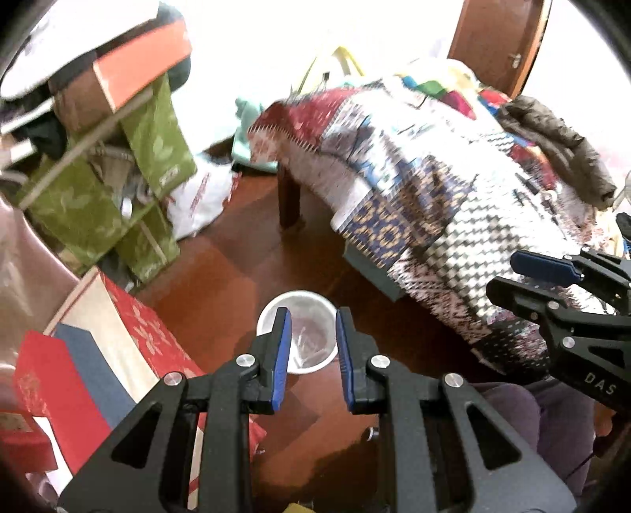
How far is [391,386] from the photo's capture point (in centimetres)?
6.3

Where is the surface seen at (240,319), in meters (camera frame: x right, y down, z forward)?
(-0.225, 0.194, 0.683)

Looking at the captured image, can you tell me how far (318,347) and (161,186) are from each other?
564 millimetres

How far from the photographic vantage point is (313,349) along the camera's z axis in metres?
0.614

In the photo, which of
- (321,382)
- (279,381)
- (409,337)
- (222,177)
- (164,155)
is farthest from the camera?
(222,177)

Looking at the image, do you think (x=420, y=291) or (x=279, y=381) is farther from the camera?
(x=420, y=291)

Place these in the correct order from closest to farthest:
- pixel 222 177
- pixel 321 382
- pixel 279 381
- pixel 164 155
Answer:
pixel 279 381, pixel 164 155, pixel 321 382, pixel 222 177

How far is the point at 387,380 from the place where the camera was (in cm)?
6.7

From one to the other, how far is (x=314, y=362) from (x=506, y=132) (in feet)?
3.267

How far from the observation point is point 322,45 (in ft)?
3.100

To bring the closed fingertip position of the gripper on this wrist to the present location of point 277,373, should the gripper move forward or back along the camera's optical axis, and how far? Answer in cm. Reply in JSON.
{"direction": "back", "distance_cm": 5.5}

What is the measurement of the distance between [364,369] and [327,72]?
1.560 metres

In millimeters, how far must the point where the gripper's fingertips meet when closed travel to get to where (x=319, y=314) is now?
462

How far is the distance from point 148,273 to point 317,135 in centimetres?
68.1

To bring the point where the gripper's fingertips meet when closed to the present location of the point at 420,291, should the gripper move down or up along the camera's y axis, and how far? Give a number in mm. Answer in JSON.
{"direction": "down", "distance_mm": 38}

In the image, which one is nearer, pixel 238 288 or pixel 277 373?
pixel 277 373

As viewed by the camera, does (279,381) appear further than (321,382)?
No

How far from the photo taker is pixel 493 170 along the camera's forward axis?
433 mm

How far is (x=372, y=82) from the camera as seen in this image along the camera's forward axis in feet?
2.082

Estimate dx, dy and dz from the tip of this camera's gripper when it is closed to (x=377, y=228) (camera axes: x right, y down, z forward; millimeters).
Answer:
(112, -83, 304)

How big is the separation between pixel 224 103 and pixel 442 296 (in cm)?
109.4

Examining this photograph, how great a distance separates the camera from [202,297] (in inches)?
27.65

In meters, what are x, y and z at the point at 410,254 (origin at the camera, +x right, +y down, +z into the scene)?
(0.180, -0.001, 0.439)

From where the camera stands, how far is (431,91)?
66.0cm

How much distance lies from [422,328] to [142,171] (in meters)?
0.886

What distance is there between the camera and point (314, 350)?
61.2 cm

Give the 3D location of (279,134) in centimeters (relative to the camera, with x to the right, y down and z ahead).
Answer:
(-8.4, -27.5, 50.3)
